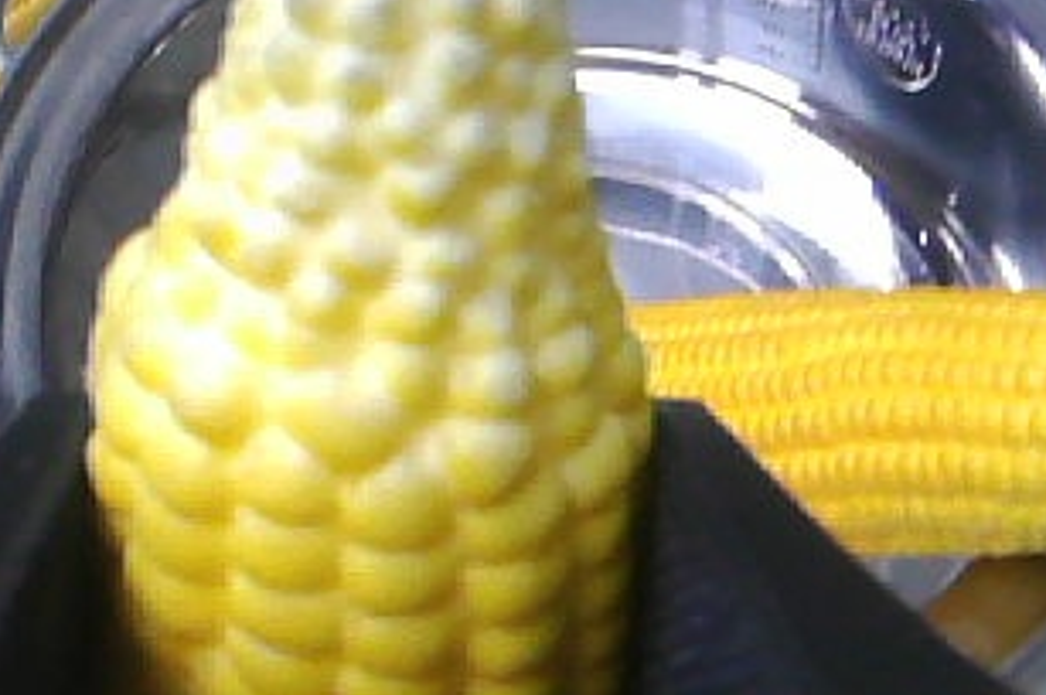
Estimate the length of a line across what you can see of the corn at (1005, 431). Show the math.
Real size ≈ 4.0 cm
Edges: (1005, 291), (1005, 553)
Size in pixels = 553 - 291 = 262 px
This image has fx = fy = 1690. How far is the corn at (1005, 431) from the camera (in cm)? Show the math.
Depth = focal length · real size / size in pixels = 1690 · 4.0 / 262 = 25.8 cm
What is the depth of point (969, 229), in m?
0.365
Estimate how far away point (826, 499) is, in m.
0.267
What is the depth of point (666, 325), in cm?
31.2
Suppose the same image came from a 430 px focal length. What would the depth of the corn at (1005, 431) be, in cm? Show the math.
Depth = focal length · real size / size in pixels = 430 · 4.0 / 262 = 6.6 cm
